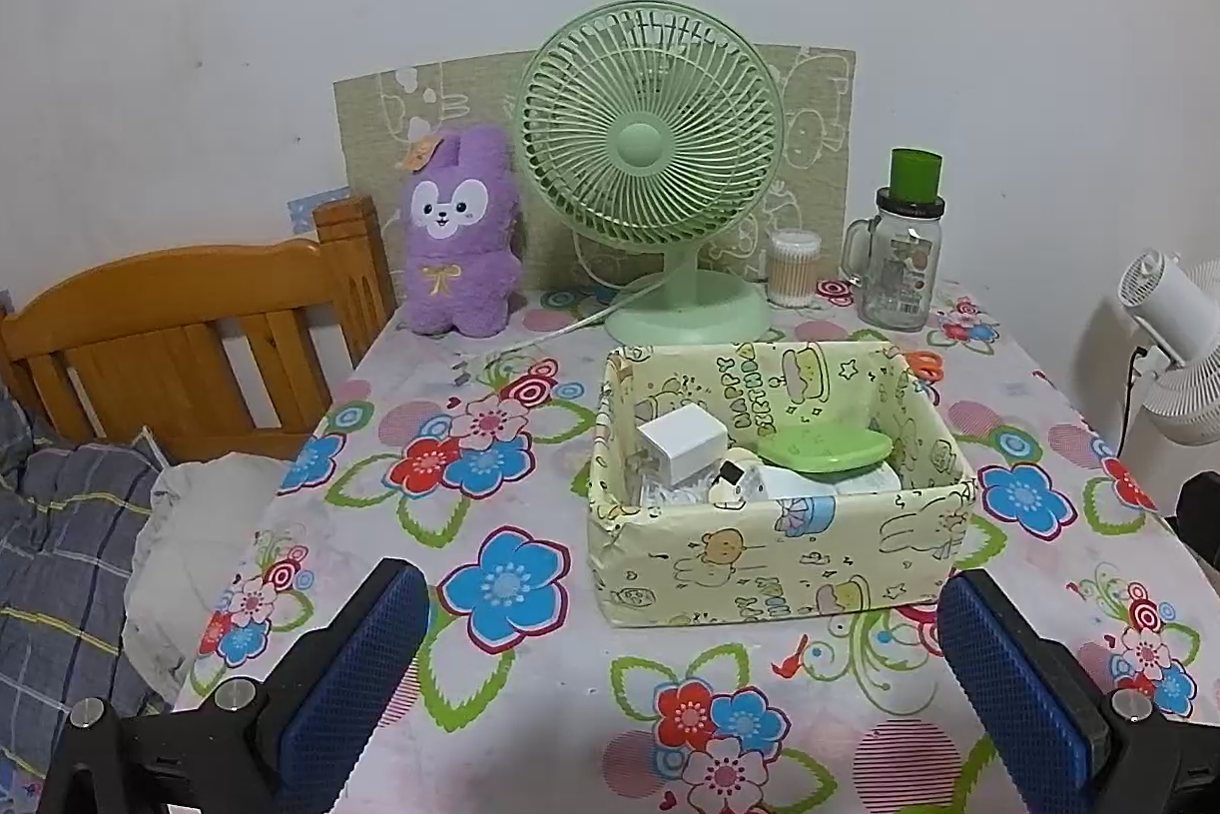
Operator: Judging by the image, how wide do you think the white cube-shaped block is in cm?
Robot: around 5.1cm
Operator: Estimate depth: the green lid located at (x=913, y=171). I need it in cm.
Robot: around 54.1cm
